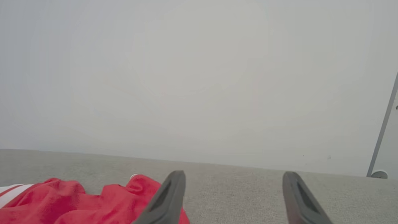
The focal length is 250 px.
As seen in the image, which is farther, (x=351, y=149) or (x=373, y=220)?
(x=351, y=149)

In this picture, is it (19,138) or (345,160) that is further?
(19,138)

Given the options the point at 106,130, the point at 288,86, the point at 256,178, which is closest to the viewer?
the point at 256,178

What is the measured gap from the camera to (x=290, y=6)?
49.7cm

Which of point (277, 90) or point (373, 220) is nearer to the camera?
point (373, 220)

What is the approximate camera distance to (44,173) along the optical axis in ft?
1.488

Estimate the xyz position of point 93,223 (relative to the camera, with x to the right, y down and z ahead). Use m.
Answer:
(-0.097, 0.105, 0.236)

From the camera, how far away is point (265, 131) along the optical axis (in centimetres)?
58.6

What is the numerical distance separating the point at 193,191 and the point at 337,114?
379mm

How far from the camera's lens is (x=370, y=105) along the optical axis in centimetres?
50.7

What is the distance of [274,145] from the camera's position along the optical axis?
0.590 metres

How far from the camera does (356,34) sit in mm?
478

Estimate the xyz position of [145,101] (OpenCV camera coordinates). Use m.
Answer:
(-0.131, -0.022, 0.640)

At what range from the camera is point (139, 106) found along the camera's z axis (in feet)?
2.120

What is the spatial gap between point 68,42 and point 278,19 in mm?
484

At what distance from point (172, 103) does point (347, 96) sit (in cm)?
40.5

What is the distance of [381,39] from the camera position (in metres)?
0.468

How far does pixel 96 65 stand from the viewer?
25.20 inches

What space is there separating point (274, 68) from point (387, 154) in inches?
15.21

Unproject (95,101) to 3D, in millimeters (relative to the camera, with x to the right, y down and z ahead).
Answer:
(-260, -25, 671)

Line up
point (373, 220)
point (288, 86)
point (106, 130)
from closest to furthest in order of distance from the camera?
point (373, 220), point (288, 86), point (106, 130)

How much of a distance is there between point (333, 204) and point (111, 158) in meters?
0.405
